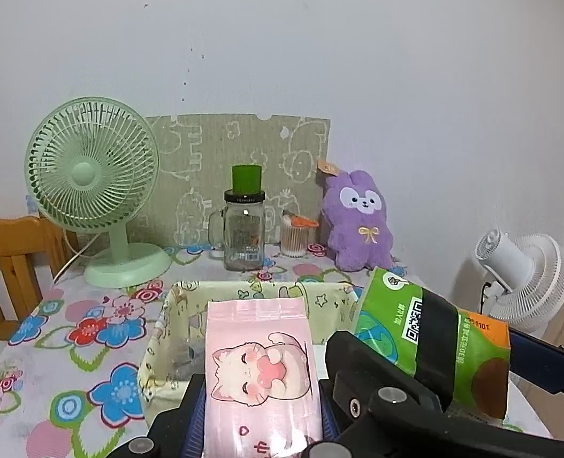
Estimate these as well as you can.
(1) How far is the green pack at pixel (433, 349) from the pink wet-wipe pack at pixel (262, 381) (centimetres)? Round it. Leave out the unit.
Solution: 6
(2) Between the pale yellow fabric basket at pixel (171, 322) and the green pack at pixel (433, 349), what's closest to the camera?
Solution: green pack
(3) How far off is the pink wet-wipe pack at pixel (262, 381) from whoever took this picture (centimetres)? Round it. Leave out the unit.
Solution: 10
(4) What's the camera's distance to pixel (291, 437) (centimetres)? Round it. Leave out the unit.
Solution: 9
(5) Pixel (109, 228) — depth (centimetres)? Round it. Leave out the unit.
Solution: 47
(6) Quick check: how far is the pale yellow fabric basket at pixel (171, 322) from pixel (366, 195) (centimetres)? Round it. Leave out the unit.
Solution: 48
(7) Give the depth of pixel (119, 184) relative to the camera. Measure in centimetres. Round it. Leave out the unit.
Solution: 43
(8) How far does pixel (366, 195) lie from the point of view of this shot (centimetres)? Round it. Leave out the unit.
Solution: 65
